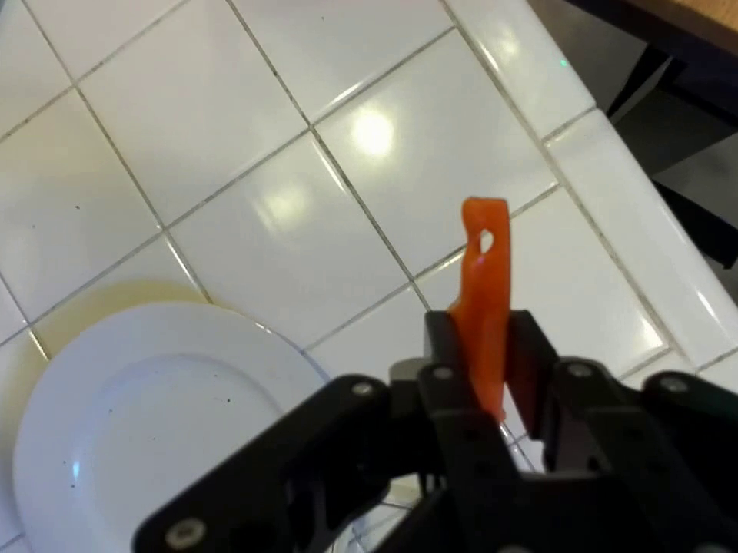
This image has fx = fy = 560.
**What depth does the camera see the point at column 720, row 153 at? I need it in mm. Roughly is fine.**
1173

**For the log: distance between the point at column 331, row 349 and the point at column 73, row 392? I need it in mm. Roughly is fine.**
158

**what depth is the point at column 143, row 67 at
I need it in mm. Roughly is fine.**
359

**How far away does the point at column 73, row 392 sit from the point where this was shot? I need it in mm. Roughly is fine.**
344

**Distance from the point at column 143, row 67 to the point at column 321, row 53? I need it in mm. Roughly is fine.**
115

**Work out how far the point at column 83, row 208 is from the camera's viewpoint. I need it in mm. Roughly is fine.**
365

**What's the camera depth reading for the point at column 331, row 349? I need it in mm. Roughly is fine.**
341

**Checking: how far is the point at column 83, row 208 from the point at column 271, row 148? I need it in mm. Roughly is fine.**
129

